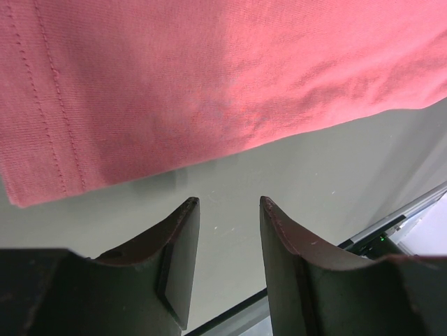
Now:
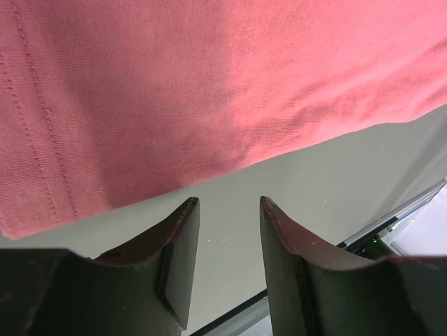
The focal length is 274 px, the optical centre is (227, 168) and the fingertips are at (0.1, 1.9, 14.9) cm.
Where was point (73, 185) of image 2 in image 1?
[81, 152]
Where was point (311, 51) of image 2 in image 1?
[324, 26]
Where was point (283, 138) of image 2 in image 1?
[293, 119]
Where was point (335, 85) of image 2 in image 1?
[347, 65]
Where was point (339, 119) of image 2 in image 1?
[351, 101]
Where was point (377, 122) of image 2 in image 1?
[390, 107]
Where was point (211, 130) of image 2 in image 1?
[221, 105]
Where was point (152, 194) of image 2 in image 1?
[160, 169]
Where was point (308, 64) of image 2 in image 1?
[320, 40]
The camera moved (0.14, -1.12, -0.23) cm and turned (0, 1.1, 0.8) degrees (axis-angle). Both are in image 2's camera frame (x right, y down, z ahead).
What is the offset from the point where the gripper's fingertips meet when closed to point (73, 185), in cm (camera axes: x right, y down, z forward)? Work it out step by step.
Same point in image 1: (81, 152)
Lens distortion: small
Without the rotation = (81, 152) rotated by (0, -1.1, -0.8) degrees = (74, 154)
Disparity in y = 154 − 185 = -31 px
Pixels from centre = 154 − 168 = -14 px
Depth = (focal length × move down − pixels from centre × move ahead) ÷ disparity = (274 × (-1.12) − (-14) × (-0.23)) ÷ (-31) = (-306.88 − 3.22) ÷ (-31) = -310.1 ÷ (-31) = 10.0 cm
Right of the camera = (x − centre x) × depth ÷ focal length = (73 − 227) × 10.0 ÷ 274 = -5.6 cm
Down from the camera = (y − centre y) × depth ÷ focal length = (185 − 168) × 10.0 ÷ 274 = 0.6 cm
Offset = (right, down, depth) − fingertips = (-5.6, 0.6, 10.0) − (0.1, 1.9, 14.9) = (-5.7, -1.3, -4.9) cm
Between the fingers? no
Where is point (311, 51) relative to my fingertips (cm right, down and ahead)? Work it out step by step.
Same point in image 1: (324, 26)
Lens distortion: small
Without the rotation = (324, 26) rotated by (0, -1.1, -0.8) degrees = (316, 26)
Disparity in y = 26 − 51 = -25 px
Pixels from centre = 26 − 168 = -142 px
Depth = (focal length × move down − pixels from centre × move ahead) ÷ disparity = (274 × (-1.12) − (-142) × (-0.23)) ÷ (-25) = (-306.88 − 32.66) ÷ (-25) = -339.54 ÷ (-25) = 13.6 cm
Right of the camera ≈ 4.3 cm
Down from the camera ≈ -5.9 cm
Offset = (right, down, depth) − fingertips = (4.3, -5.9, 13.6) − (0.1, 1.9, 14.9) = (4.2, -7.8, -1.3) cm
Between the fingers? no
